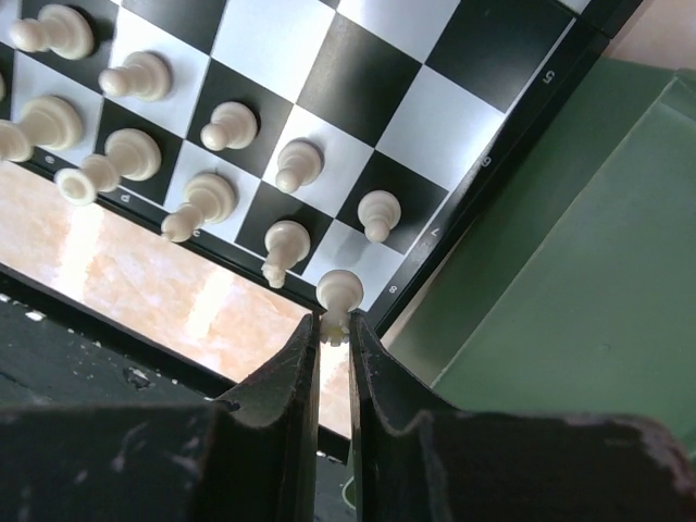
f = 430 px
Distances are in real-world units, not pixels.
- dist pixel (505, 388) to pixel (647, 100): 6.4 inches
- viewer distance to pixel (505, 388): 8.7 inches
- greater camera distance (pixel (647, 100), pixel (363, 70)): pixel (363, 70)
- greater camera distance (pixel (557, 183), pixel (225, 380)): pixel (225, 380)
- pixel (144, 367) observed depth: 9.8 inches
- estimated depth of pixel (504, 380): 8.6 inches
